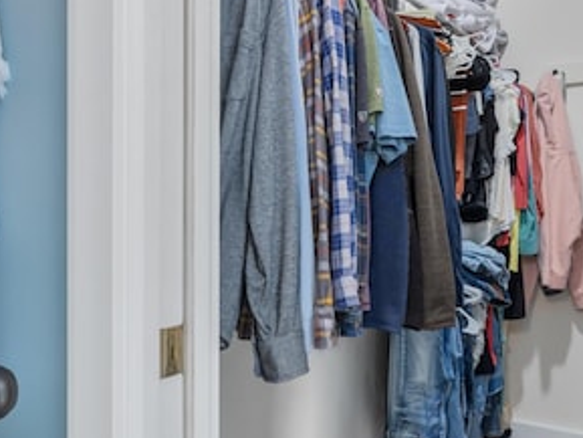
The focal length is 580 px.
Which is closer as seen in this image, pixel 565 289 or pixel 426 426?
pixel 426 426

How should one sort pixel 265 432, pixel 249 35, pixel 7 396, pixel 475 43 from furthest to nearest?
pixel 475 43 → pixel 265 432 → pixel 249 35 → pixel 7 396

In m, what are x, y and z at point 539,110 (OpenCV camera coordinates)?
(1.04, -0.46, 2.28)

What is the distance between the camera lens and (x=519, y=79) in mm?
2409

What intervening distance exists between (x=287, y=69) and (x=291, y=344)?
19.7 inches

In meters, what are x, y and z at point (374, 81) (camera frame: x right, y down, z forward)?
(0.19, -0.30, 1.25)

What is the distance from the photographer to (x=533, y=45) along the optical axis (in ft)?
7.84

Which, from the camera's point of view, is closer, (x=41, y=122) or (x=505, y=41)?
(x=41, y=122)

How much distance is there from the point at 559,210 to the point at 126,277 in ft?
6.49

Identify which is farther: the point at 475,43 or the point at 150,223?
the point at 475,43

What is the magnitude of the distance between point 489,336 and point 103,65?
5.83 feet

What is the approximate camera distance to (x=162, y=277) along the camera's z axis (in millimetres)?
672

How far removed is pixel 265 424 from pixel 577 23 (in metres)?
1.99

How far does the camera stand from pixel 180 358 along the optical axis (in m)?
0.70

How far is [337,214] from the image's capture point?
3.79ft

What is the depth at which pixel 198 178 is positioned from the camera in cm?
72

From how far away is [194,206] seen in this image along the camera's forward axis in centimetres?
71

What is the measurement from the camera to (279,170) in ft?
3.49

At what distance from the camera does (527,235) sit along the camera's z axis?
2203 millimetres

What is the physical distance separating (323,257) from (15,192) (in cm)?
58

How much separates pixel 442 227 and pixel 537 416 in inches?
59.3

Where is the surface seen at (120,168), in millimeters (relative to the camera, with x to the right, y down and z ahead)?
(-179, -55, 660)

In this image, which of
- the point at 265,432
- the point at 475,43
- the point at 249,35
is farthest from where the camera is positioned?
the point at 475,43
